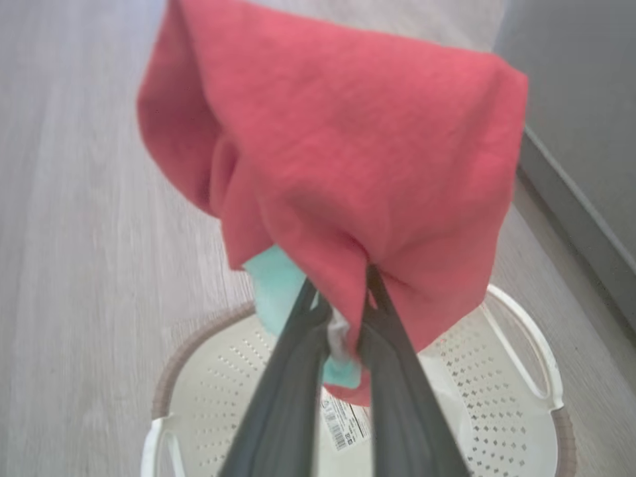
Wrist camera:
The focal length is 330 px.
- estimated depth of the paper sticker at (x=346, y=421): 14 in
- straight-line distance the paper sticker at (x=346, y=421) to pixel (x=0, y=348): 17 in
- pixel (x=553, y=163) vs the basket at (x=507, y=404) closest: The basket at (x=507, y=404)
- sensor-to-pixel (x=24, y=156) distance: 23 in
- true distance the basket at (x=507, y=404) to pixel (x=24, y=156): 31 in
